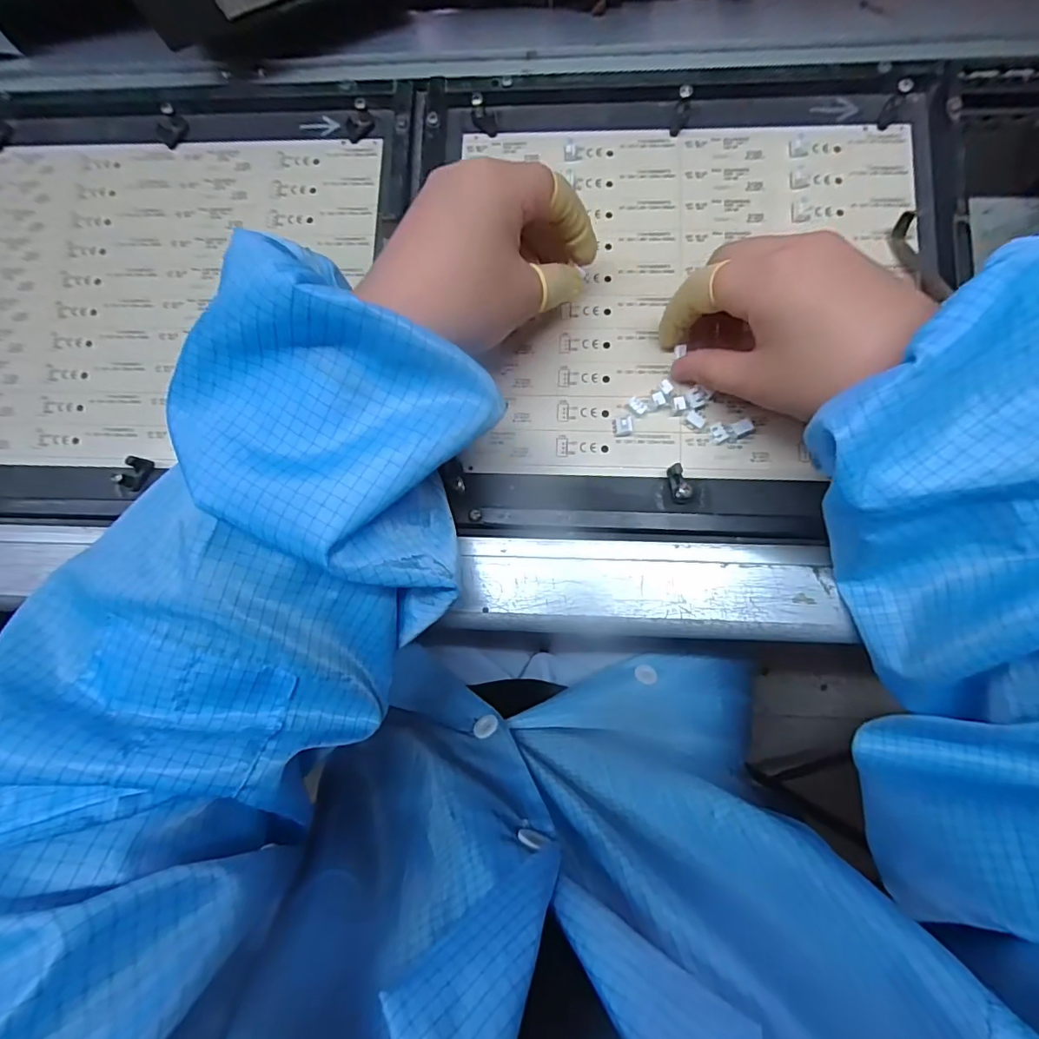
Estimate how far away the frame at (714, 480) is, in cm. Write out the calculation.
Edges: (411, 182), (961, 182)
Real size: about 30.7 cm
Apparent size = 961 - 411 = 550 px
Focal length: about 490 px
Depth = focal length * real size / apparent size = 490 * 30.7 / 550 = 27.4 cm
